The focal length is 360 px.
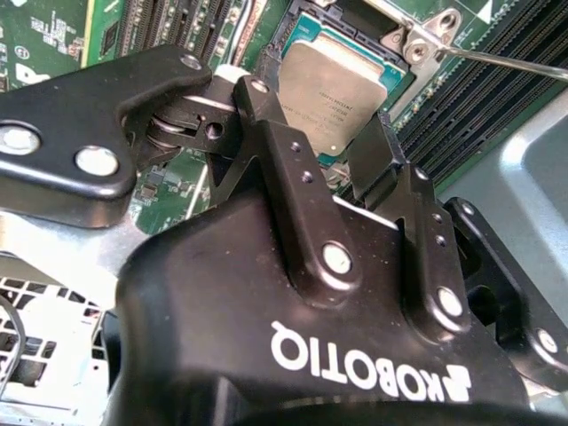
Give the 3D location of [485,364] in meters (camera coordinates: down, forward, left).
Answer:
(0.031, 0.071, -0.041)

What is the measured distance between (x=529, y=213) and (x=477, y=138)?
0.04m

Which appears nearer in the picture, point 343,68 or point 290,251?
point 290,251

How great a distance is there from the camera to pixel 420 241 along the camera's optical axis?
0.08m

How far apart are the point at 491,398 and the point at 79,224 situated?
8.1 centimetres

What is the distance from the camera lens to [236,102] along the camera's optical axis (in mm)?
100

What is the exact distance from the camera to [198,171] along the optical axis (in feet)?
0.59

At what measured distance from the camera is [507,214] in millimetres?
153

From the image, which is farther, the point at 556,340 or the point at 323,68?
the point at 323,68

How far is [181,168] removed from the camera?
17.9 centimetres

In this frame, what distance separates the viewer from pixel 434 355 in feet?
0.22

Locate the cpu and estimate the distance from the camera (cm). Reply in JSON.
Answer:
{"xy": [345, 84], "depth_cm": 13.4}

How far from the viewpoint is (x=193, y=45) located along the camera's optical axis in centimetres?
13.2

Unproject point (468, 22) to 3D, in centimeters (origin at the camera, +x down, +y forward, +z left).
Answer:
(-6.9, 12.7, -6.7)

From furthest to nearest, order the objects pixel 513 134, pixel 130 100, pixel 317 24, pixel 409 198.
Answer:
1. pixel 513 134
2. pixel 317 24
3. pixel 409 198
4. pixel 130 100

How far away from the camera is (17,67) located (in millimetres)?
141

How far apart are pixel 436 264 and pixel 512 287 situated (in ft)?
0.10

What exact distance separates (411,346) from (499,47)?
12.5 cm
